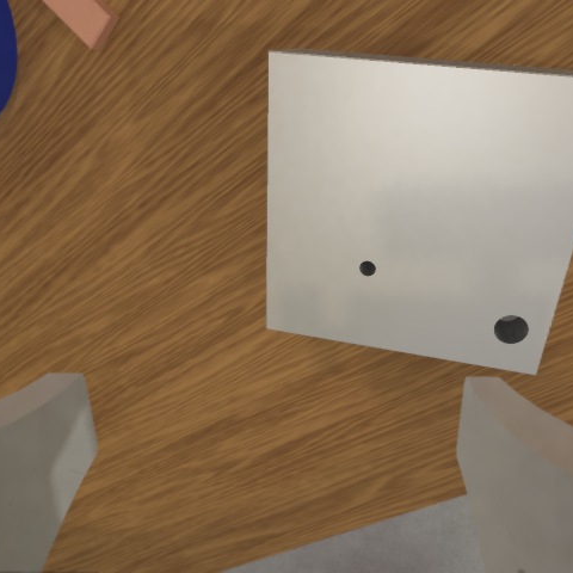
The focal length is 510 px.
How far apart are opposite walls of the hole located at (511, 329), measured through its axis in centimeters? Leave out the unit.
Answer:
1.3
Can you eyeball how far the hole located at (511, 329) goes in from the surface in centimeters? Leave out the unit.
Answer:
1.9
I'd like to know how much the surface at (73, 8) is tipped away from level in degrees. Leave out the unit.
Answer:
0
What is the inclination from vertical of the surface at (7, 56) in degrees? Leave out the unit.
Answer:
0
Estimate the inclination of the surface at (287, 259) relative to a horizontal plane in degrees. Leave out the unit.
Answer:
0
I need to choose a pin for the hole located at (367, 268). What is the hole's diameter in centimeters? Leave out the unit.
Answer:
0.7
